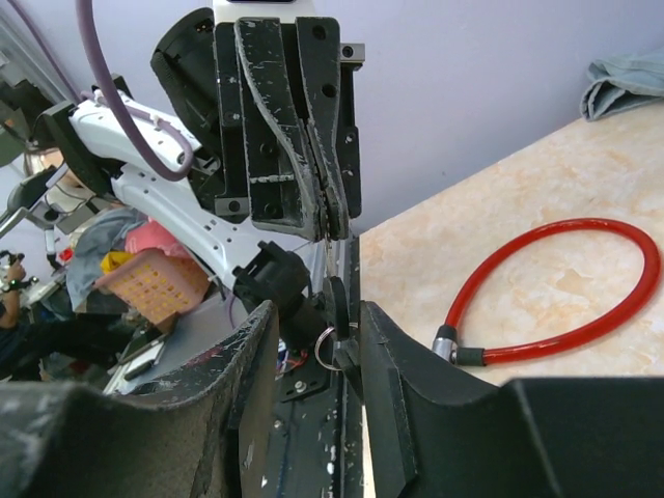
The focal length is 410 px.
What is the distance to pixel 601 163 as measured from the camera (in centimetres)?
51.6

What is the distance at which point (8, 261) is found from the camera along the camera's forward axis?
8.004ft

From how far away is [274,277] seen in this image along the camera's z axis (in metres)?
0.489

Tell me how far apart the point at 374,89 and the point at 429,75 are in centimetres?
9.4

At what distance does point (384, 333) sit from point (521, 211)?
495 millimetres

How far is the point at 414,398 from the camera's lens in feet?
0.213

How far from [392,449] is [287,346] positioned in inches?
19.16

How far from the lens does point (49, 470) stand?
30 millimetres

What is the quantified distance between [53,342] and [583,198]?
309.1cm

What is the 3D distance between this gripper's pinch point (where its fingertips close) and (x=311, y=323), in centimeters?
40.0

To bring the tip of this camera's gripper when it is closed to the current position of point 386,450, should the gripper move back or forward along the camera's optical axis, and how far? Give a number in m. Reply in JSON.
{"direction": "back", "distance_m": 0.068}

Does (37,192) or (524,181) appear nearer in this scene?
(524,181)

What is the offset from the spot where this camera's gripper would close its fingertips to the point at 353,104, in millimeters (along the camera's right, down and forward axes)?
(16, -102, 77)

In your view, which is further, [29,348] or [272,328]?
[29,348]

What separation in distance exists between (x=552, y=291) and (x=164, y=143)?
399 millimetres

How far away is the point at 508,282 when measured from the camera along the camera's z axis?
17.64 inches

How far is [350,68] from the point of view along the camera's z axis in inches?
8.74

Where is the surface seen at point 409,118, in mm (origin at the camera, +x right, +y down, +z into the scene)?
(136, -236, 715)

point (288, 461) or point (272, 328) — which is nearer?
point (272, 328)

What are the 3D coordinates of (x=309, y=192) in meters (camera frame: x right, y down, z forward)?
(-0.008, -0.021, 0.145)

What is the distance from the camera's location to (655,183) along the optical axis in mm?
438

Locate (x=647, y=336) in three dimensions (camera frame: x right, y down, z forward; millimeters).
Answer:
(251, 67, 319)

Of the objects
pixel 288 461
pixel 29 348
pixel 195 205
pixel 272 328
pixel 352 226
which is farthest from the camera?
pixel 29 348

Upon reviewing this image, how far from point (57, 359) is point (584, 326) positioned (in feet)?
10.700

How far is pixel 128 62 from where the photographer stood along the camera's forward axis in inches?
27.42

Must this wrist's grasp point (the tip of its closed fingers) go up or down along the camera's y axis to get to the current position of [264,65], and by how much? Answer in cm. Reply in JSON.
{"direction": "up", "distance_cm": 10.5}

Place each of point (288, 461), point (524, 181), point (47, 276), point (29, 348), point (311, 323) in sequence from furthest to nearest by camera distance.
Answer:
point (47, 276)
point (29, 348)
point (524, 181)
point (311, 323)
point (288, 461)
